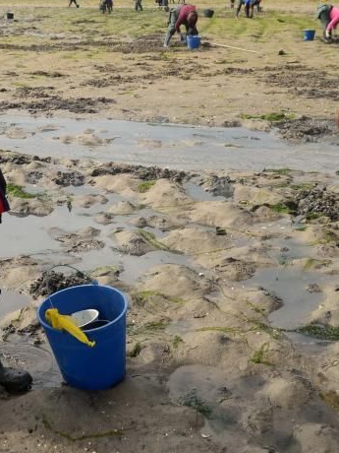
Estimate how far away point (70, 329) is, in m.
2.926
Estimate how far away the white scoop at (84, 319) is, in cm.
328.5
